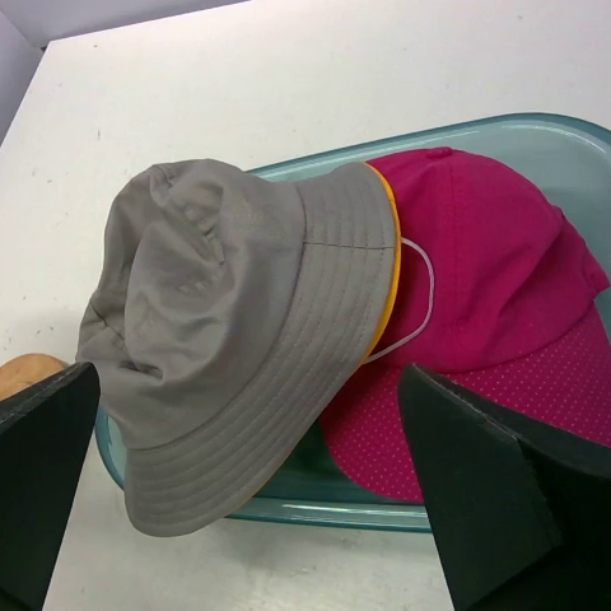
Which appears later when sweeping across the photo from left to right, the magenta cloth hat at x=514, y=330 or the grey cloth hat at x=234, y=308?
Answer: the magenta cloth hat
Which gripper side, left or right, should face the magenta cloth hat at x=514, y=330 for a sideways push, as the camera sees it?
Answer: right
